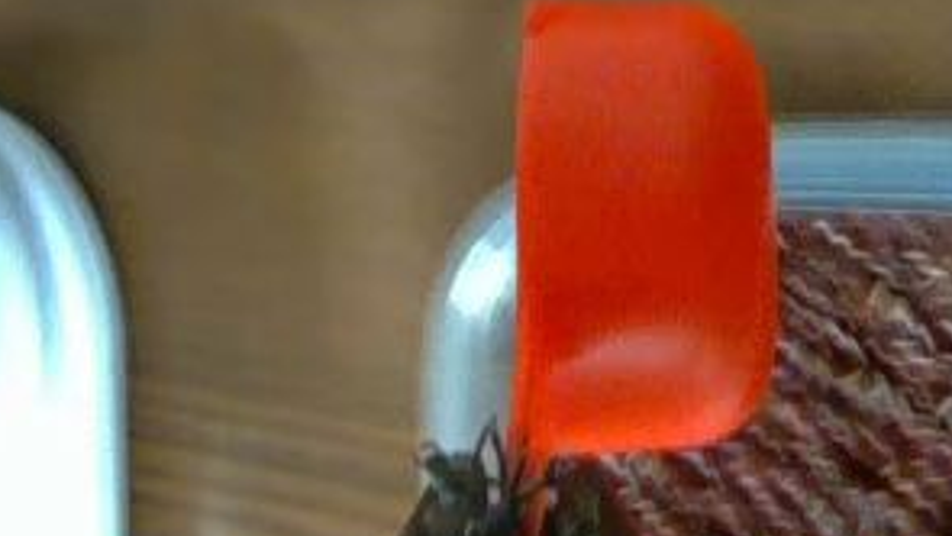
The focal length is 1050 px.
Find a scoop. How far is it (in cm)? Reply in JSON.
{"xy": [647, 114], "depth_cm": 10.8}
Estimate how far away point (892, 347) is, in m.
0.20
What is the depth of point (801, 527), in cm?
19.8
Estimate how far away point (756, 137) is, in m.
0.11
